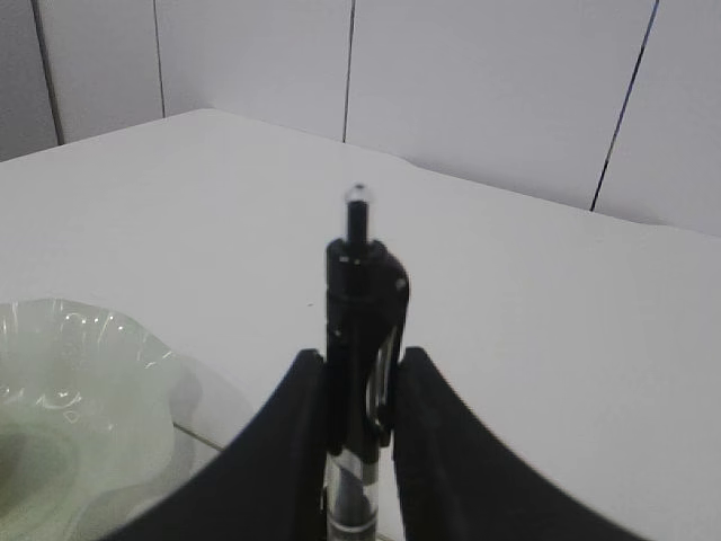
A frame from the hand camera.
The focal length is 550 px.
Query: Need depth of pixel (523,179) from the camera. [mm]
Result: 809 millimetres
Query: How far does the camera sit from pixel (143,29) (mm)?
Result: 1089 millimetres
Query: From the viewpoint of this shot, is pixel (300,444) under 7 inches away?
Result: yep
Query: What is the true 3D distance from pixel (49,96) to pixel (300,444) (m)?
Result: 1.48 metres
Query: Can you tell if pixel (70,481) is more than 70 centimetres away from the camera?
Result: nope
